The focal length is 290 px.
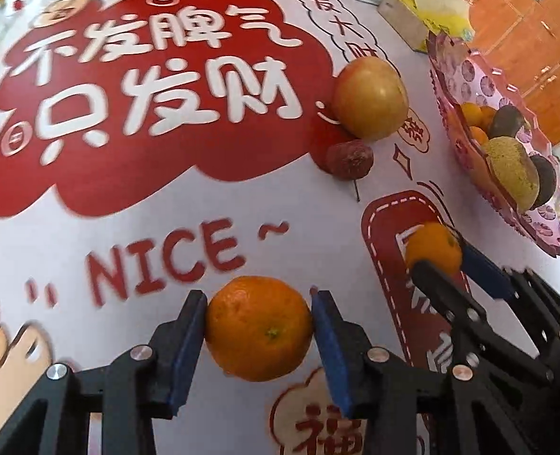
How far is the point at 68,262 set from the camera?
137 millimetres

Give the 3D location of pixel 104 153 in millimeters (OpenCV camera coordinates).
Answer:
(-114, -49, 163)

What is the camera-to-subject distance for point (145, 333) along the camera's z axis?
0.459ft

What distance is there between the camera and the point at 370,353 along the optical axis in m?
0.074

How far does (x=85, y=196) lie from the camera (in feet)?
0.495

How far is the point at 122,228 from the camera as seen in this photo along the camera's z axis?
153 mm

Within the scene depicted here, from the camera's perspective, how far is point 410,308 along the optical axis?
19.5 centimetres

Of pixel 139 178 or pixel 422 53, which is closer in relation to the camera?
pixel 139 178

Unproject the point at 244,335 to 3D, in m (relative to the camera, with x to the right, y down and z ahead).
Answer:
(-0.012, 0.037, 0.096)

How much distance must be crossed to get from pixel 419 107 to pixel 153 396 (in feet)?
1.107

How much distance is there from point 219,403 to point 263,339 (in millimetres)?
79

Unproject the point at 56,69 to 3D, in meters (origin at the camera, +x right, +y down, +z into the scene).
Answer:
(-0.189, -0.138, 0.169)

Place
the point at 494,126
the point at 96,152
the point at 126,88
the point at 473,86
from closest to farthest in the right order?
1. the point at 96,152
2. the point at 126,88
3. the point at 494,126
4. the point at 473,86

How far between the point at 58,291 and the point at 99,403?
0.108 meters

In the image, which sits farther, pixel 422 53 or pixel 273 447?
pixel 422 53

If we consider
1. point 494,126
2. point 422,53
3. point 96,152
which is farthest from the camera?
point 422,53

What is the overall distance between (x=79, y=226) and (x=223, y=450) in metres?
0.158

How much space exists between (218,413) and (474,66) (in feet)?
1.499

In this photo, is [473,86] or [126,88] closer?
[126,88]

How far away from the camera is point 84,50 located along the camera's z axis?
7.16 inches

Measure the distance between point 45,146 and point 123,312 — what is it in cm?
13.1

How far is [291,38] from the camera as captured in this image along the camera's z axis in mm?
254

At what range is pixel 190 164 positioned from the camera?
17.9 centimetres
